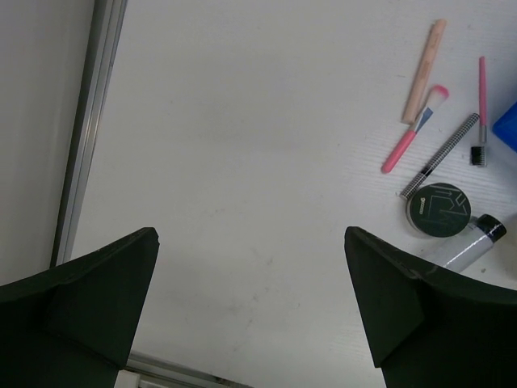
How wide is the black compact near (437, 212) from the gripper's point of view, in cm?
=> approx. 6.7 cm
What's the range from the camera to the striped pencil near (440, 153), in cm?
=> approx. 37.4 cm
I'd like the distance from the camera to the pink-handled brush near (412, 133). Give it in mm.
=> approx. 380 mm
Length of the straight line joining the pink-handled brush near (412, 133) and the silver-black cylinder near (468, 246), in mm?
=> approx. 144 mm
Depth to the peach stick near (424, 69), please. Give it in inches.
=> approx. 15.0 in
